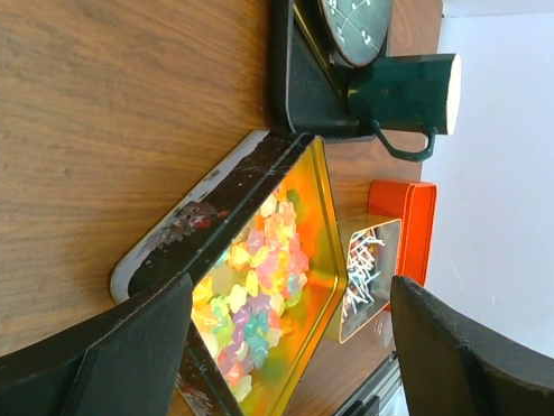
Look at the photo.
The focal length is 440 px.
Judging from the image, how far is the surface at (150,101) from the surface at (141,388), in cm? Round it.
Around 18 centimetres, point to point.
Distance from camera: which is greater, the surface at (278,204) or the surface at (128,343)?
The surface at (278,204), it's more distant.
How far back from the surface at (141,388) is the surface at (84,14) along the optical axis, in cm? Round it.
It's 11 centimetres farther away.
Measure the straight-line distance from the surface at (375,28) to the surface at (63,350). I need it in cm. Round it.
Just about 48 centimetres.
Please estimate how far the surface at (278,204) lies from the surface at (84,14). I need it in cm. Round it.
20 centimetres
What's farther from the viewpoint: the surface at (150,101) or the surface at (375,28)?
The surface at (375,28).
